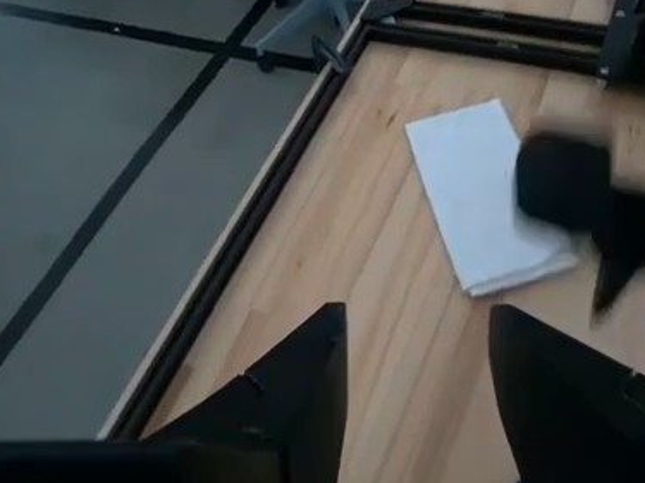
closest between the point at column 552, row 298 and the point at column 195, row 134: the point at column 552, row 298
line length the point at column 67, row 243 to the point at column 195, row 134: 21 inches
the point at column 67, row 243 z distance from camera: 72 inches
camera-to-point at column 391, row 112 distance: 27 inches
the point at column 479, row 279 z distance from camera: 21 inches
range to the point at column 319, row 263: 23 inches
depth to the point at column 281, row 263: 24 inches
